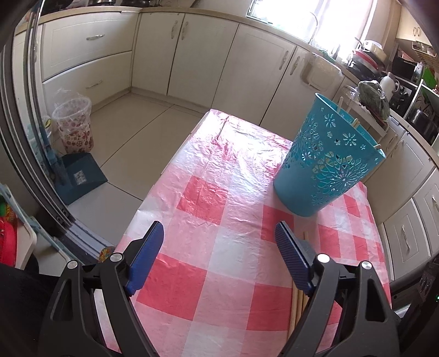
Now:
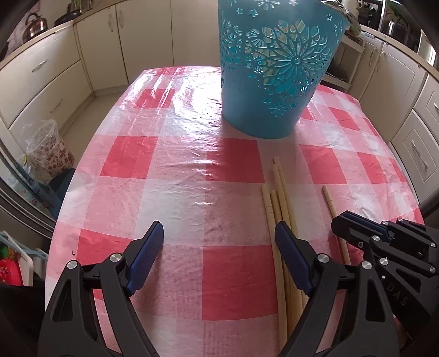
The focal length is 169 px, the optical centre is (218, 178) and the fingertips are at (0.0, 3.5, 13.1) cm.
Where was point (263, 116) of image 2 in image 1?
[305, 202]
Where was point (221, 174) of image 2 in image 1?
[269, 236]
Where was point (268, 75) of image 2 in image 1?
[323, 182]
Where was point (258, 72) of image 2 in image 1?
[319, 178]
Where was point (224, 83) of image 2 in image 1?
[289, 169]
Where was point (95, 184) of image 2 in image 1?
[172, 215]
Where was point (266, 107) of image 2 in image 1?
[310, 198]
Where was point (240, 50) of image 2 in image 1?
[315, 159]
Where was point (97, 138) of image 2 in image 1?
[173, 169]
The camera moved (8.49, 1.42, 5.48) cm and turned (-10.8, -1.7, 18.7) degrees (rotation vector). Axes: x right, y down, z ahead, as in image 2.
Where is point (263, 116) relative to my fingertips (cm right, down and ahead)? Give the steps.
Match in image 1: (305, 202)
Lens distortion: too large to triangulate
Depth by eye ≈ 15.9 cm
Right of the camera ≈ 4.6 cm
Down from the camera ≈ -6.3 cm
From the fingertips = (right, down, depth) - fingertips = (4.6, -6.3, 15.9) - (0.0, 3.5, 13.1) = (4.6, -9.8, 2.8) cm
Would closing now pinch that exact spot? no
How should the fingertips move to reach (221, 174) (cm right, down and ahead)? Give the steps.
Match in image 1: (269, 236)
Lens distortion: too large to triangulate
Depth by eye ≈ 15.4 cm
Right of the camera = (x - centre x) · depth / focal length = (221 - 218) · 15.4 / 169 = 0.3 cm
Down from the camera = (y - centre y) · depth / focal length = (174 - 178) · 15.4 / 169 = -0.4 cm
From the fingertips = (right, down, depth) - fingertips = (0.3, -0.4, 15.4) - (0.0, 3.5, 13.1) = (0.3, -3.9, 2.3) cm
Would closing now pinch that exact spot? no
